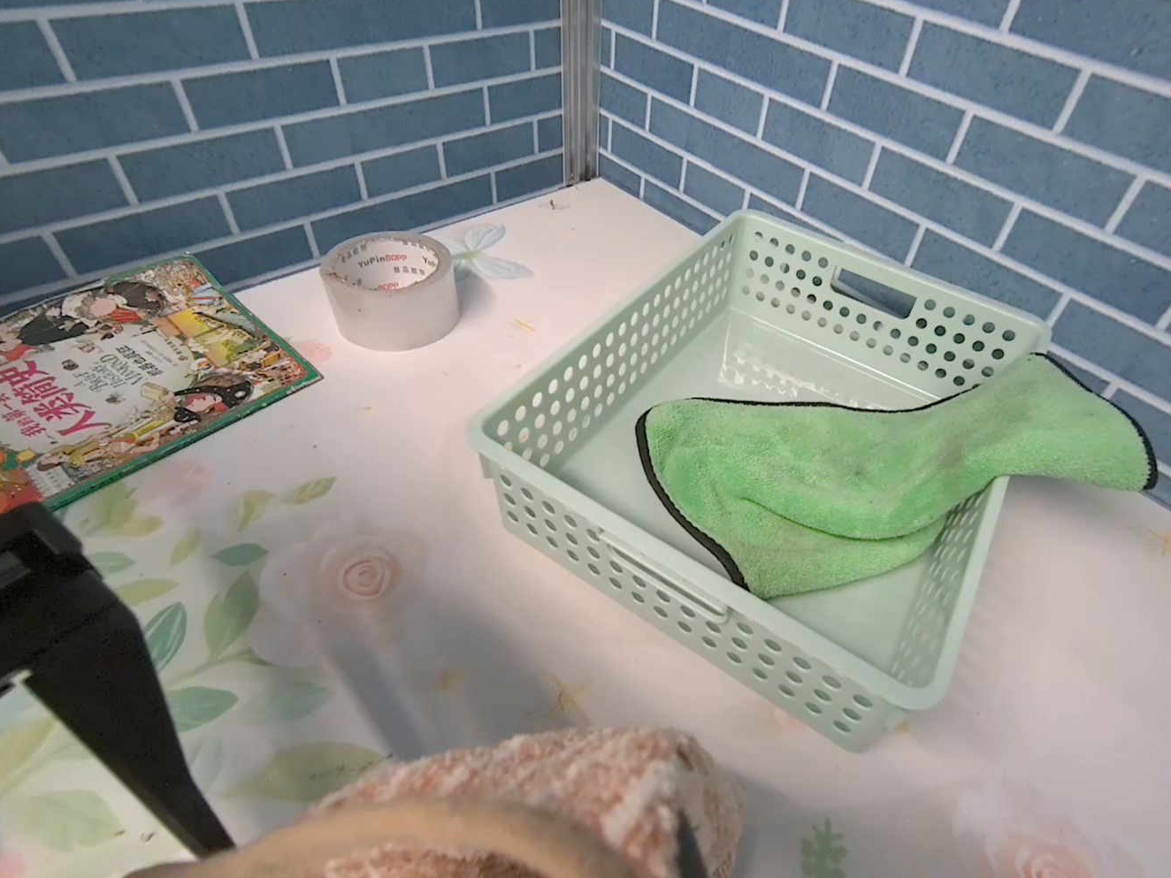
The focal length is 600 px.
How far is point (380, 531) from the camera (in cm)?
36.7
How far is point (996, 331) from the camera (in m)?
0.44
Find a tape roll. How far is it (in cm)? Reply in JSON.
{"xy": [394, 265], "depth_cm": 50.5}
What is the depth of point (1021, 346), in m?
0.43
